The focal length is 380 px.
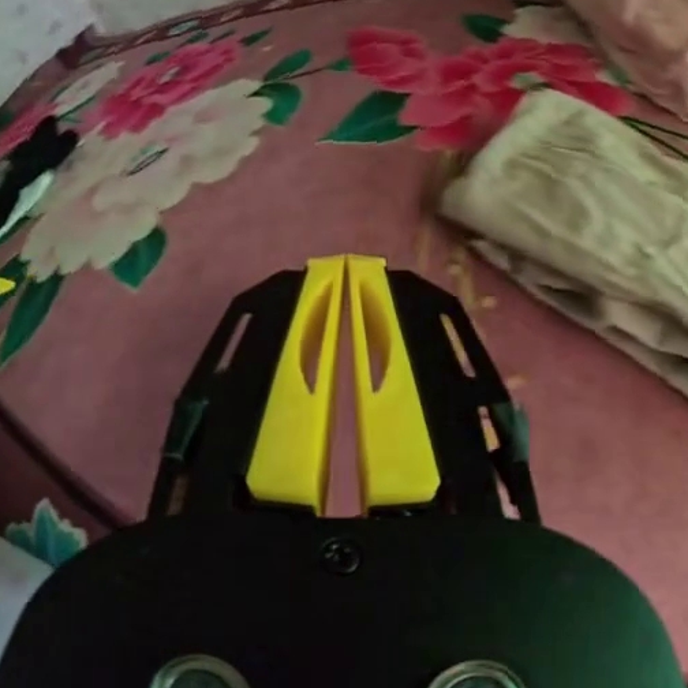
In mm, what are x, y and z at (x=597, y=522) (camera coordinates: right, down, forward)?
(205, 156, 265)

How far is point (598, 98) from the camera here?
480mm

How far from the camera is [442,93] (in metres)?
0.57

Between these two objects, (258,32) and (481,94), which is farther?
(258,32)

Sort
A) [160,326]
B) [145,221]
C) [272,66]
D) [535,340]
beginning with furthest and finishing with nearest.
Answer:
[272,66] → [145,221] → [160,326] → [535,340]

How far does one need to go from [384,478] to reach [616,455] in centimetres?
32.2

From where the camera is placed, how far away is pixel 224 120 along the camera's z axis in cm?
66.8

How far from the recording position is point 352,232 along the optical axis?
0.46 metres

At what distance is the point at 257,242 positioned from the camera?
0.48 meters

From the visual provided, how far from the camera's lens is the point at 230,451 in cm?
7.0

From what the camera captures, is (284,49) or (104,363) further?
(284,49)

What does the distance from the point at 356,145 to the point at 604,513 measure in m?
0.56

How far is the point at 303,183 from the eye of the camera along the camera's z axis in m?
0.52

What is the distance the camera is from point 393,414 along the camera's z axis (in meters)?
0.08

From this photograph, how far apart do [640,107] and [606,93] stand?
0.220ft

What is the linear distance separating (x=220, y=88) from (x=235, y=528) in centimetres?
99.4

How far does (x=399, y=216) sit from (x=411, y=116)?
23.6 cm

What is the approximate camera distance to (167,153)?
657 millimetres

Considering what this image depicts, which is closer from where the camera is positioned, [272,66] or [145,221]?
[145,221]

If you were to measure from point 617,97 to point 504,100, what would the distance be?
0.22 meters

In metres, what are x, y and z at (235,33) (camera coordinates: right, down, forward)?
(-0.372, -1.022, 0.979)

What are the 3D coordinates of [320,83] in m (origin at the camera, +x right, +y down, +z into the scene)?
(-0.049, -0.525, 0.664)

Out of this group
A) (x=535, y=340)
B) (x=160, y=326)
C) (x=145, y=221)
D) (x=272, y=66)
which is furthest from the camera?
(x=272, y=66)
